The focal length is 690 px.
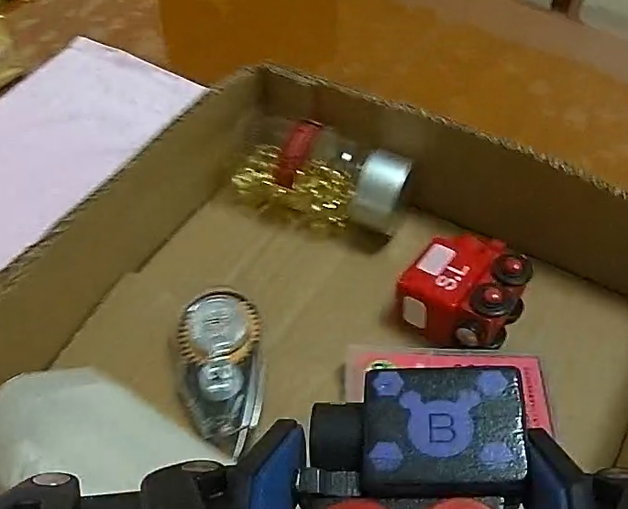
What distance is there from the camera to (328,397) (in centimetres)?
29.0

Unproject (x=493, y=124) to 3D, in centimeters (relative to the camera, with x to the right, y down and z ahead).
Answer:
(11.3, -8.4, 42.1)

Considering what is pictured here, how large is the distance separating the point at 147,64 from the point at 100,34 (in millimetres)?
76

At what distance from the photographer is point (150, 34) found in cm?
50.8

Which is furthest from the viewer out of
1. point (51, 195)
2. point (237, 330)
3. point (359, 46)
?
point (359, 46)

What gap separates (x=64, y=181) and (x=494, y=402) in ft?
1.086

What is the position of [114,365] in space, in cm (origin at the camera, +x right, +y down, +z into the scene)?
(-9.1, 4.9, 29.8)

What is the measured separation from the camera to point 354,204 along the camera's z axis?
0.323m

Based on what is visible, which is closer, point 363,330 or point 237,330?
point 237,330

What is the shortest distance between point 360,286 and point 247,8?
30.3cm

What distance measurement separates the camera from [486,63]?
466mm

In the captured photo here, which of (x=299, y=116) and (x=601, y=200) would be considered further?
(x=299, y=116)

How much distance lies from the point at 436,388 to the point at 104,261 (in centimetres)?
20.8

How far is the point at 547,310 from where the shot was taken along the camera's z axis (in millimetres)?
310

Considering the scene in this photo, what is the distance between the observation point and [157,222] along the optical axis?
0.332 metres

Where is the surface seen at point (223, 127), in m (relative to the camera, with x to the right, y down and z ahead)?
(-0.048, -0.065, 0.346)

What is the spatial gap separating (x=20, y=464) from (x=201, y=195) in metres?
0.182

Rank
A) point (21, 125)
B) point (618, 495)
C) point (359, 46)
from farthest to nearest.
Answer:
point (359, 46)
point (21, 125)
point (618, 495)

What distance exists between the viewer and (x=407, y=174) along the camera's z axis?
0.319m

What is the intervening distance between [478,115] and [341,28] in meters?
0.139

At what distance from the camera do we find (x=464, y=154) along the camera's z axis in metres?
0.315

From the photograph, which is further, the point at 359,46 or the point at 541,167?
the point at 359,46

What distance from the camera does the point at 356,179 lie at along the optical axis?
32.1 centimetres
